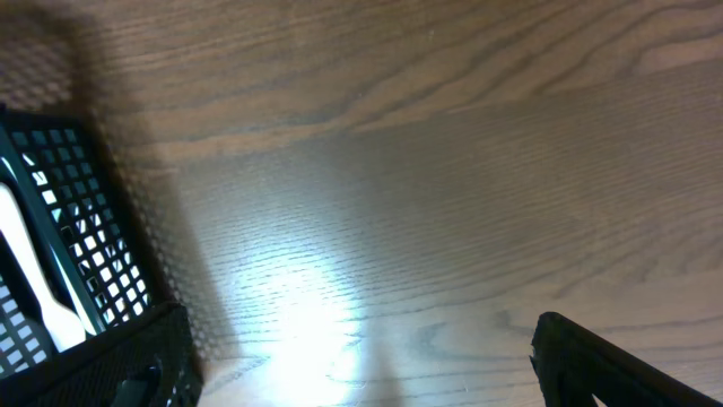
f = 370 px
- Which direction and how far sideways to align the fingertips with the white spoon at (61, 321)?
- 25 cm left or so.
- Is the white spoon at (61, 321) still farther away than 8 cm along the line the tool tip is pointing?
- yes
